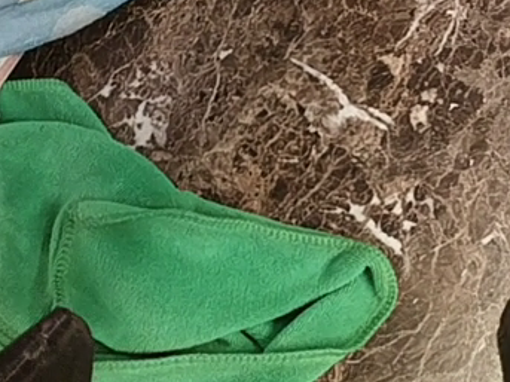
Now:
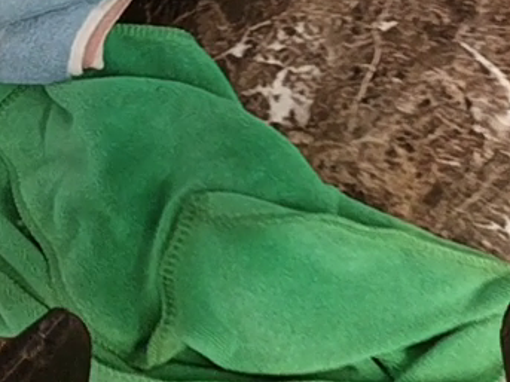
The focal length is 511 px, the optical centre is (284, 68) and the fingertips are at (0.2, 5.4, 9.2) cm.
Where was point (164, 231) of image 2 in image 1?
[55, 240]
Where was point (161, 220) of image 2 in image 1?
[53, 232]
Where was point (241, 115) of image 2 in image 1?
[104, 140]
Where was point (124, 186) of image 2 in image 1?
[21, 209]
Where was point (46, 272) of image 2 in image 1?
out of view
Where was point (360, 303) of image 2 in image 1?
[221, 285]
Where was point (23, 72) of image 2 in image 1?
out of view
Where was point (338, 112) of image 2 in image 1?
[190, 131]
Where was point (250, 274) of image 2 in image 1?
[122, 266]
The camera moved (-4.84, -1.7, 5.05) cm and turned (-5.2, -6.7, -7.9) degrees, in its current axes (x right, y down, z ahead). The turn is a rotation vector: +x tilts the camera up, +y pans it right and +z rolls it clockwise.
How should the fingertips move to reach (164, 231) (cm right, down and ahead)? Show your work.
Same point in image 1: (55, 240)
Lens distortion: too large to triangulate
Depth by eye ≈ 20.2 cm
Right of the camera ≈ -5.0 cm
Down from the camera ≈ 6.8 cm
From the fingertips = (right, down, depth) − fingertips = (-5.0, 6.8, 20.2) − (0.2, 5.4, 9.2) = (-5.2, 1.4, 11.0) cm
Between the fingers? no
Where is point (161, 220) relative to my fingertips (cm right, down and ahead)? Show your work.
Same point in image 1: (53, 232)
Lens distortion: too large to triangulate
Depth by eye ≈ 20.6 cm
Right of the camera ≈ -5.2 cm
Down from the camera ≈ 6.4 cm
From the fingertips = (right, down, depth) − fingertips = (-5.2, 6.4, 20.6) − (0.2, 5.4, 9.2) = (-5.4, 1.0, 11.4) cm
Between the fingers? no
